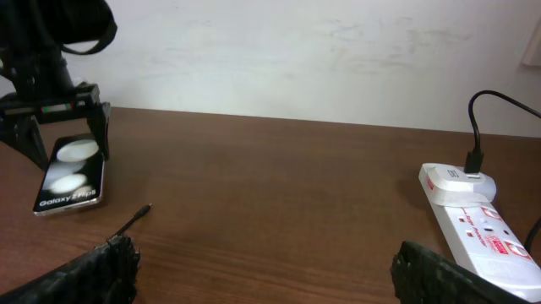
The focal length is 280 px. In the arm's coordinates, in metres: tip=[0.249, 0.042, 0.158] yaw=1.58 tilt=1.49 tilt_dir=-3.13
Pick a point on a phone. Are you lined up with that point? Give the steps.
Phone: pixel (72, 184)
Going straight down, the gripper lands: below the picture
Gap right in the picture ≈ -0.254 m
Gap up in the picture ≈ 0.214 m
Picture right, in the arm's axes = (cos(yaw), sin(yaw)) = (cos(1.58), sin(1.58)) = (-0.009, 1.000)
Picture up, in the arm's axes = (-sin(yaw), cos(yaw)) = (-1.000, -0.009)
Move = gap right × picture right + gap up × picture up = -0.254 × (-0.009, 1.000) + 0.214 × (-1.000, -0.009) = (-0.212, -0.256) m
Target = tip + move = (0.249, 0.042) + (-0.212, -0.256) = (0.037, -0.214) m
Distance to move = √((-0.212)² + (-0.256)²) = 0.332 m
Lined up (within 0.02 m)? 0.332 ≥ 0.02, so no
